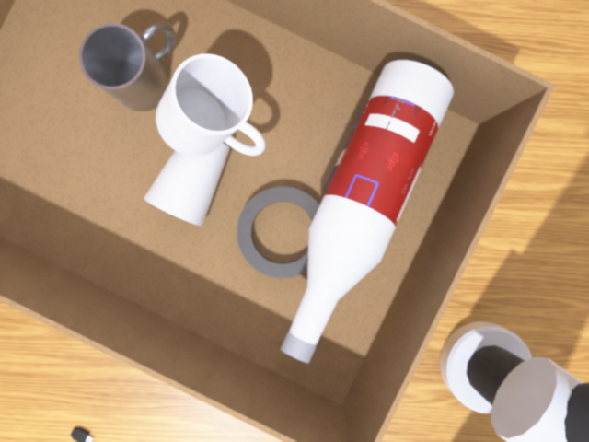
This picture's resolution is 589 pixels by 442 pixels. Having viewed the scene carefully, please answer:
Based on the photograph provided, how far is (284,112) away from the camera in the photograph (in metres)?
0.618

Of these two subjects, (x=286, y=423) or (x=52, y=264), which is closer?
(x=286, y=423)

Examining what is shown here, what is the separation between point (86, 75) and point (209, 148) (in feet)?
0.486

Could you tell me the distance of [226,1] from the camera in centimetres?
61.9

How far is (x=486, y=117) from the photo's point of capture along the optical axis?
0.585 metres

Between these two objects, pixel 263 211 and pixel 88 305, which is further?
pixel 263 211

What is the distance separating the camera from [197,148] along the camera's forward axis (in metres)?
0.515

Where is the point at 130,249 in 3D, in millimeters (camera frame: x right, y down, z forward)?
(-205, 35, 616)

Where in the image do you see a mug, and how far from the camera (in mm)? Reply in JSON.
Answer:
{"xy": [208, 106], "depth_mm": 554}

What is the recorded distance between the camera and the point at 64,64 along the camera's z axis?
0.618 m

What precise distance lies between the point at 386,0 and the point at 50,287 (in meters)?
0.522

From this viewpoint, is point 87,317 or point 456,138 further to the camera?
point 456,138

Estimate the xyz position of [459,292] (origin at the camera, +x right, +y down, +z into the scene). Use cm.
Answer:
(20.7, 8.9, 61.9)

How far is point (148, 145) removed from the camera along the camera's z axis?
2.025ft

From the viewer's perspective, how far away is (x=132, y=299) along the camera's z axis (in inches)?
24.25

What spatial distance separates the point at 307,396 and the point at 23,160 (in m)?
0.454

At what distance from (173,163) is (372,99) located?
0.753 feet

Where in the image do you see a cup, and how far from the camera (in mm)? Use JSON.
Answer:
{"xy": [188, 184], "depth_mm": 549}

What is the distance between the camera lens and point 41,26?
0.618 metres
